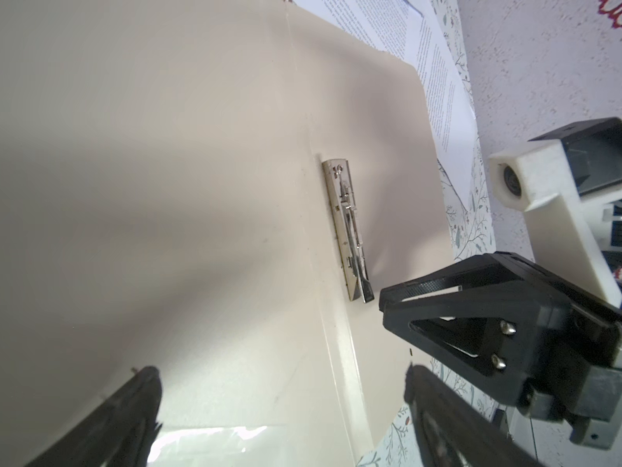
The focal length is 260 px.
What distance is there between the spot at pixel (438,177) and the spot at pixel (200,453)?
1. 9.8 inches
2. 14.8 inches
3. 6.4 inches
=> 2.
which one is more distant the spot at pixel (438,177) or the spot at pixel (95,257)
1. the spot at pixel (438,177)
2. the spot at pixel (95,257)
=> 1.
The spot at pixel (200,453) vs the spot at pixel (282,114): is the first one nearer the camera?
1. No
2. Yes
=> 2.
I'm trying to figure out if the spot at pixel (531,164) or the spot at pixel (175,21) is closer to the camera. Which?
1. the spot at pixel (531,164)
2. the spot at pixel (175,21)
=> 2.
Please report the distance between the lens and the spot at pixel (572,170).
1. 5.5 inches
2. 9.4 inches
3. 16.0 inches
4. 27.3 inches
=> 1.
